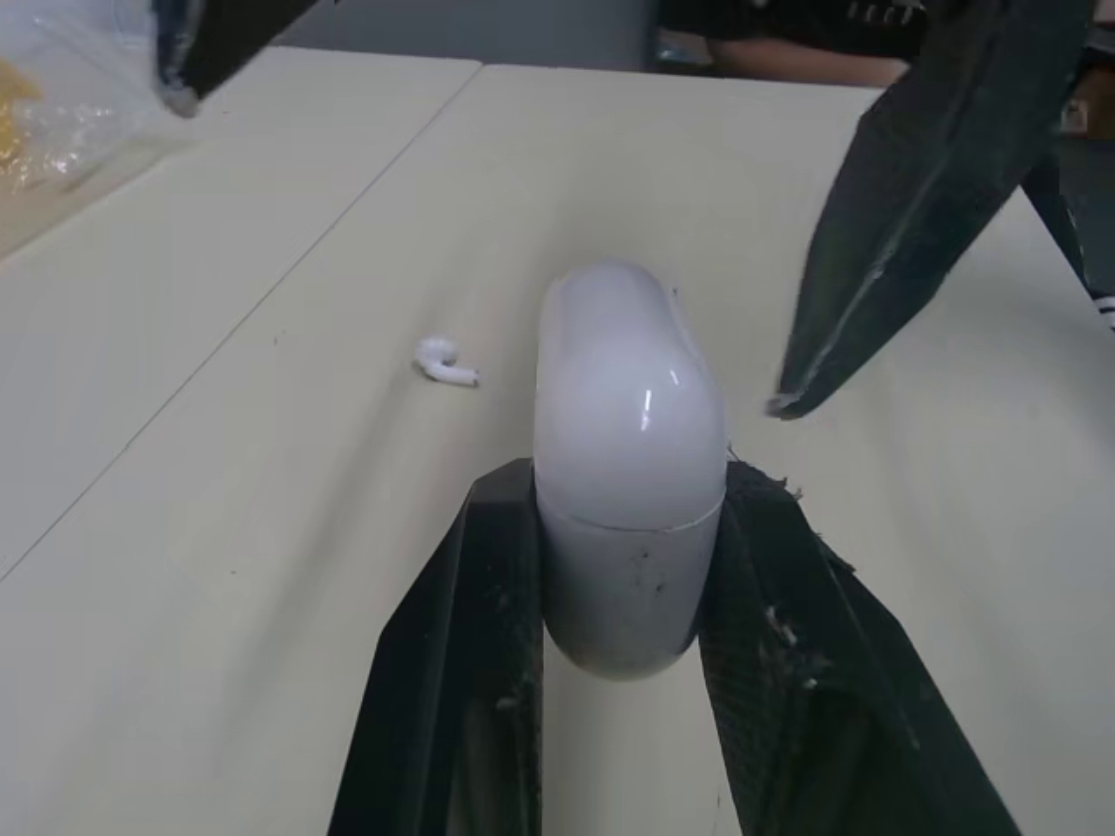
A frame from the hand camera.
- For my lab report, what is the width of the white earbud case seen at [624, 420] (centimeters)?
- 2.0 centimeters
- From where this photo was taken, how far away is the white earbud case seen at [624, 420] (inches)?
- 2.6 inches
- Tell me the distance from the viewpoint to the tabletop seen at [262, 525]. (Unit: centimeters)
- 22.5 centimeters
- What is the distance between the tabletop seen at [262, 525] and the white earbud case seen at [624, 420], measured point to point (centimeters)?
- 19.3 centimeters
